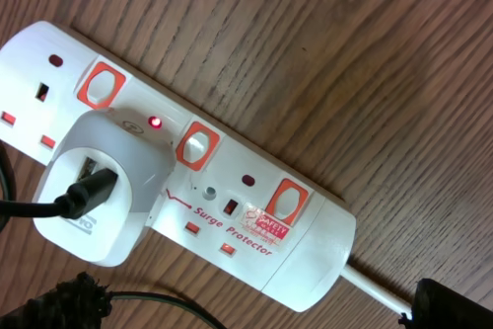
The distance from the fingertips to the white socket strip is 7.4 centimeters.
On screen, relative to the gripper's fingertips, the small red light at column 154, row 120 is higher.
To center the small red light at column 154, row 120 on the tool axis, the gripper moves 5.2 centimeters to the left and 3.1 centimeters up.
